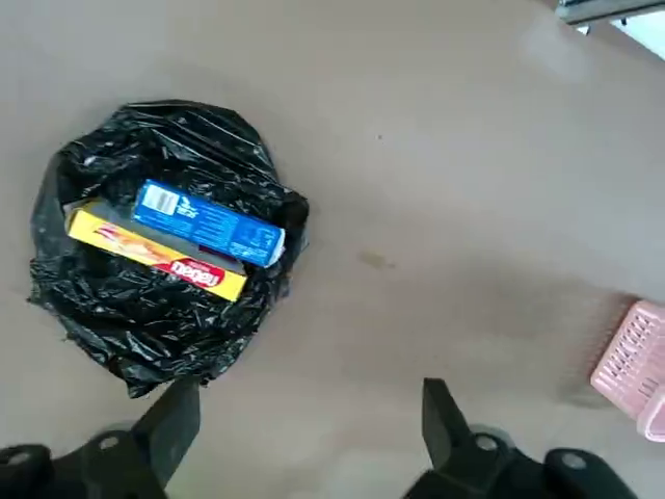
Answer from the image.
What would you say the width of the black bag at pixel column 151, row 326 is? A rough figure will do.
approximately 32 centimetres
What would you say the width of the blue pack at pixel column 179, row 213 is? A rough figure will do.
approximately 5 centimetres
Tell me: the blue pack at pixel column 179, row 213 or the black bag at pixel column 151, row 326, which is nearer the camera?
the blue pack
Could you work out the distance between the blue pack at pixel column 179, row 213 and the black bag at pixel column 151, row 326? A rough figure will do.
approximately 19 centimetres
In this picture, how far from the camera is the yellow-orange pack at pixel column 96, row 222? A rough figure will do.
approximately 43 centimetres
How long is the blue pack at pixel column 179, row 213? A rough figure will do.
approximately 19 centimetres
